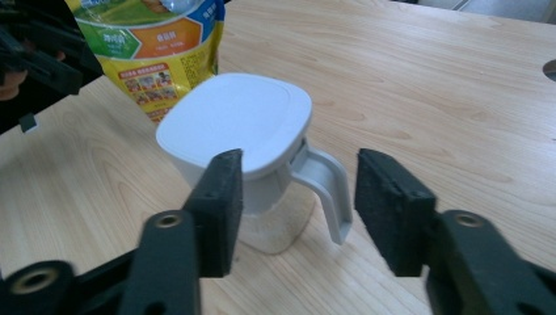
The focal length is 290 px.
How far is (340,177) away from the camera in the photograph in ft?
0.536

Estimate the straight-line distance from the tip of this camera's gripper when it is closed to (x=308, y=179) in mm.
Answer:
42

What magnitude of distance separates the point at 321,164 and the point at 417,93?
205mm

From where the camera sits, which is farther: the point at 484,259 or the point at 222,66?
the point at 222,66

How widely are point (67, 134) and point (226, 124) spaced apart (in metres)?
0.338

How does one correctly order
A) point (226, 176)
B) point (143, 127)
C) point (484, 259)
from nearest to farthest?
point (484, 259)
point (226, 176)
point (143, 127)

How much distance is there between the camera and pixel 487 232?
6.3 centimetres

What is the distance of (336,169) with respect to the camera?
0.529ft

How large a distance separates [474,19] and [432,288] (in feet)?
1.428

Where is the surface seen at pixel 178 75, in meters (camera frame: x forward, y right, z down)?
(0.274, -0.095, -0.079)

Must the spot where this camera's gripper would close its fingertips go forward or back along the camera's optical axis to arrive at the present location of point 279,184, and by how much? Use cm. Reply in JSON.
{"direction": "forward", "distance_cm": 5.5}

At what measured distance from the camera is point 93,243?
0.874ft

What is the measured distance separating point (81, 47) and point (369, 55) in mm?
331

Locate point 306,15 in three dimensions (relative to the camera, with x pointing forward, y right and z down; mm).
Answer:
(481, 49, -241)

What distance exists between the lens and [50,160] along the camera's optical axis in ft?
1.192

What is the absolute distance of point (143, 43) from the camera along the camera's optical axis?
10.15 inches

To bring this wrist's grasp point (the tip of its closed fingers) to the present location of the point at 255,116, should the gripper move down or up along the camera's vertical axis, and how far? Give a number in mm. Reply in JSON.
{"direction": "up", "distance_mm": 32}

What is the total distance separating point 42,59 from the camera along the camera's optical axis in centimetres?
24.0

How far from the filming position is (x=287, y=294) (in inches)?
8.00

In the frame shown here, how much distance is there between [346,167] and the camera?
10.36 inches

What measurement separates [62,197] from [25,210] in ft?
0.137

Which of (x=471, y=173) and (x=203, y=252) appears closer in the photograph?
(x=203, y=252)

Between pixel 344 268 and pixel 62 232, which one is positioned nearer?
pixel 344 268

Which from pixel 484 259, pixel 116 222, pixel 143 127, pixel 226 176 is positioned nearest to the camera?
pixel 484 259

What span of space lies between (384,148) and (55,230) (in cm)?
33.7

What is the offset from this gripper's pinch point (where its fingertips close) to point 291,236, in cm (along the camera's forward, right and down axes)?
(11.2, 0.2, 5.6)

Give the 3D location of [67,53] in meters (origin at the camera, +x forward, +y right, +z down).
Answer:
(0.293, -0.217, -0.108)
